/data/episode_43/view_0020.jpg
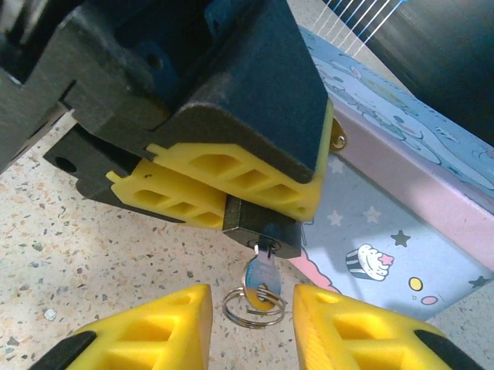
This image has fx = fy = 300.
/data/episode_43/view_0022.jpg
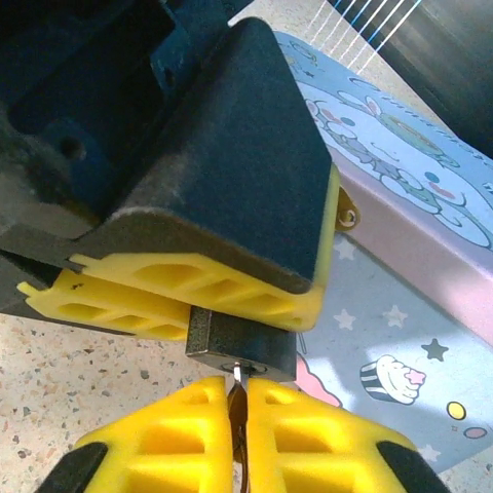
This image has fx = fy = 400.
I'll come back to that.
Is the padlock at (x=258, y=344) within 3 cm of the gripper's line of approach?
yes
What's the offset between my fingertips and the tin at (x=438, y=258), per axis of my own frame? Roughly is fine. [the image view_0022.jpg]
Reaching the tin at (x=438, y=258) means the fingers travel 5 cm to the right, 3 cm up and 2 cm forward.
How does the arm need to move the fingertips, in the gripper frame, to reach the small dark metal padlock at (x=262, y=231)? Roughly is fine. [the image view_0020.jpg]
Measured from the fingertips in the gripper frame, the small dark metal padlock at (x=262, y=231) lies 0 cm to the right, 2 cm up and 1 cm forward.
